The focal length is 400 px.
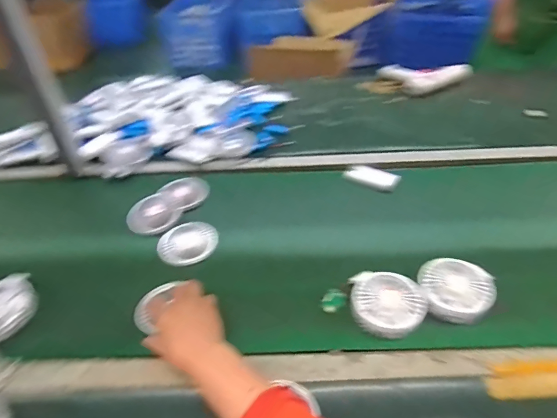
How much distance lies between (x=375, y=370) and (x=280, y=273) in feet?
0.837

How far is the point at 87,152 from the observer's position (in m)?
0.832

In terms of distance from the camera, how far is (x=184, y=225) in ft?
2.308

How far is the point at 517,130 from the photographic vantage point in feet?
2.991

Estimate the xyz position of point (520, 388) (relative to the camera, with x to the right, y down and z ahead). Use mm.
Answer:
(282, 209, 466)

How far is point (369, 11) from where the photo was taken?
255.7 cm

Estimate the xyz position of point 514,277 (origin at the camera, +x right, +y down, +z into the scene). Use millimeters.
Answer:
(378, 109, 639)

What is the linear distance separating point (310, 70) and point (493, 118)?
2.126ft

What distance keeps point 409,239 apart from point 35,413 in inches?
23.94

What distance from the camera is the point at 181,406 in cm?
47.4

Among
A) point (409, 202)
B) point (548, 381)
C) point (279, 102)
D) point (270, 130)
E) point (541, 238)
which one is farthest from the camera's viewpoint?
point (279, 102)

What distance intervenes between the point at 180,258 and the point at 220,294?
3.50 inches

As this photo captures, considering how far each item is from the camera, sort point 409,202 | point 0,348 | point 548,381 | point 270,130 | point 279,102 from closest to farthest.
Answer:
point 548,381 → point 0,348 → point 409,202 → point 270,130 → point 279,102

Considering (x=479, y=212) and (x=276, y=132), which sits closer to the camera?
(x=479, y=212)

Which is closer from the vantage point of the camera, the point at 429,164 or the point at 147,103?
the point at 429,164

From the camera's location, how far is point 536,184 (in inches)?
26.48

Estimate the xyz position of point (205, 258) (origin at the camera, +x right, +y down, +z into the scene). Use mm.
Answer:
(-119, 80, 654)

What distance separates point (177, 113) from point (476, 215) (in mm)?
660

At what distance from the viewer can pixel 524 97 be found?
3.206 ft

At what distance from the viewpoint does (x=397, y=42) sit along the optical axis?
7.779 feet

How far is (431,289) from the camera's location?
536 mm

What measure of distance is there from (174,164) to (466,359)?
641 mm

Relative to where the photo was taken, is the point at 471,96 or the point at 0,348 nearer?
the point at 0,348
